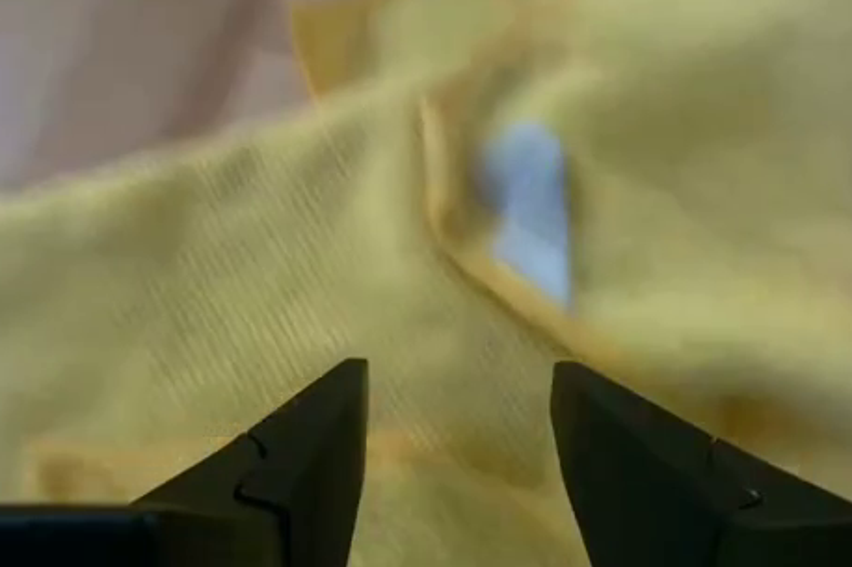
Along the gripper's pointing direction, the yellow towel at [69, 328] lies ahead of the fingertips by 1.0 in.
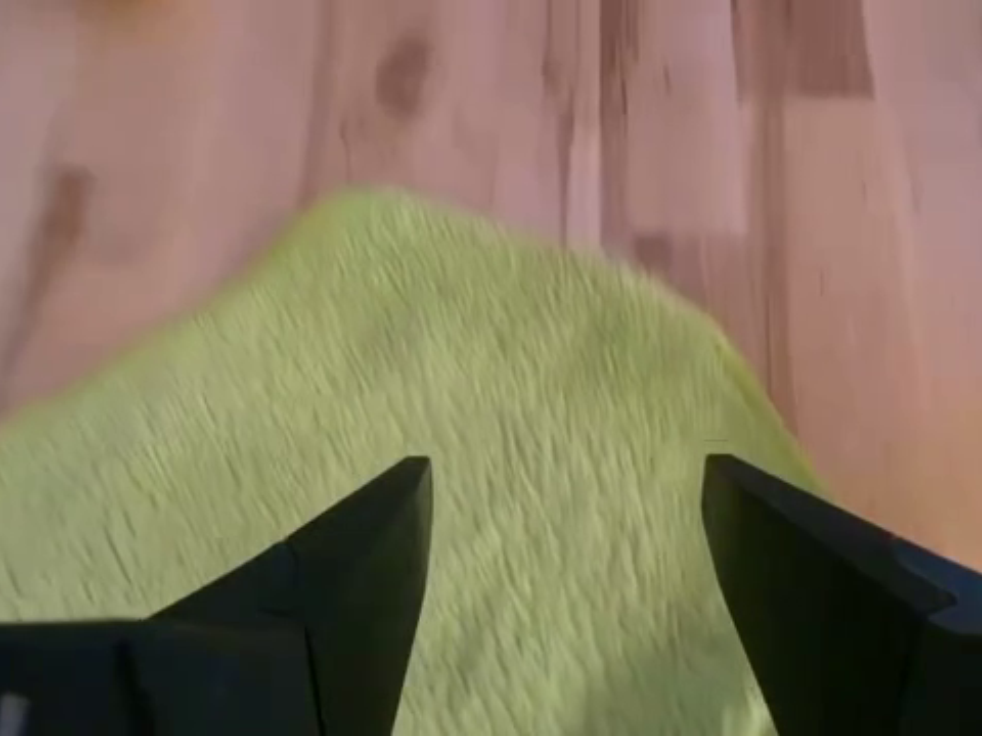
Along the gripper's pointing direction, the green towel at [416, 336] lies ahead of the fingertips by 3.8 in.
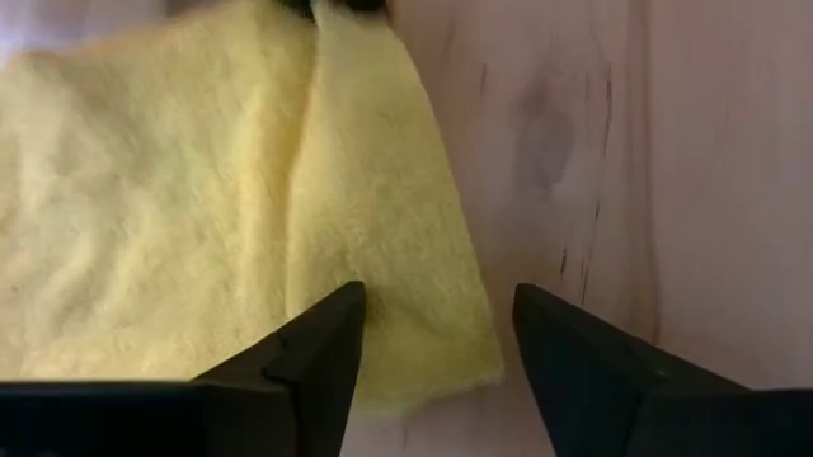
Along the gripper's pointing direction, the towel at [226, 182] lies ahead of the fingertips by 1.3 in.
